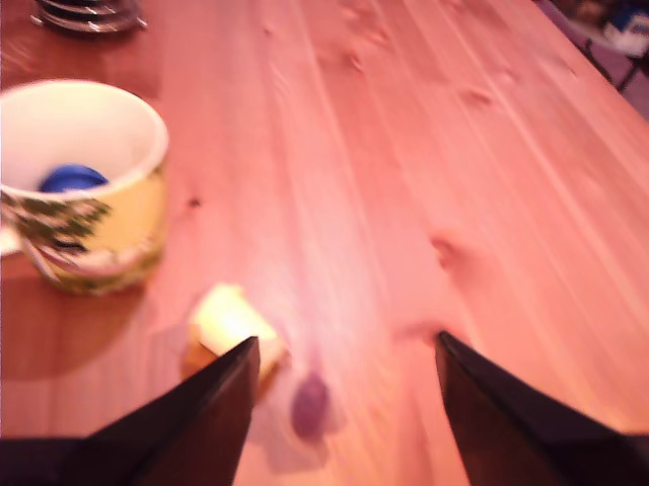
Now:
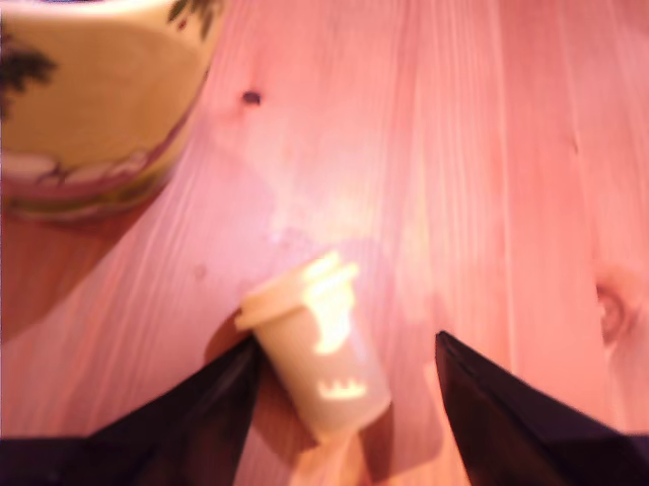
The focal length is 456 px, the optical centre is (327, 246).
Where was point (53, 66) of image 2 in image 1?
[111, 208]
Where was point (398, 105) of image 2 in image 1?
[281, 180]
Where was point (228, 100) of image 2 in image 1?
[180, 207]
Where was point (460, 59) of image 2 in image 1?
[313, 141]
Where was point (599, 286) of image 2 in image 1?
[433, 240]
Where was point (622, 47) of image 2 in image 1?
[423, 96]
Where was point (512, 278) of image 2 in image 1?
[374, 251]
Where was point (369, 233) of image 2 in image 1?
[281, 251]
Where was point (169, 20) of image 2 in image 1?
[148, 179]
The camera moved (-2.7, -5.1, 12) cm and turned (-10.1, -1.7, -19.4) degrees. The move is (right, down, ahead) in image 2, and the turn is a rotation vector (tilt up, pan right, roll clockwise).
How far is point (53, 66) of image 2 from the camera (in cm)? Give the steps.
Same point in image 1: (111, 208)
Lens distortion: small
With the camera's turn undone = (111, 208) rotated by (10.1, 1.7, 19.4) degrees = (157, 57)
Shift in x = 157 - 53 = 104 px
Pixels from centre = 157 - 327 = -170 px
Depth = (focal length * move right - pixels from centre * move ahead) / shift = (456 * (-2.7) - (-170) * 12) / 104 = (-1231.2 - (-2040)) / 104 = 808.8 / 104 = 7.8 cm
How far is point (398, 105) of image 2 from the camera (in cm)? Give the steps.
Same point in image 1: (281, 180)
Lens distortion: small
With the camera's turn undone = (281, 180) rotated by (10.1, 1.7, 19.4) degrees = (332, 87)
Shift in x = 332 - 398 = -66 px
Pixels from centre = 332 - 327 = 5 px
Depth = (focal length * move right - pixels from centre * move ahead) / shift = (456 * (-2.7) - 5 * 12) / (-66) = (-1231.2 - 60) / (-66) = -1291.2 / (-66) = 19.6 cm
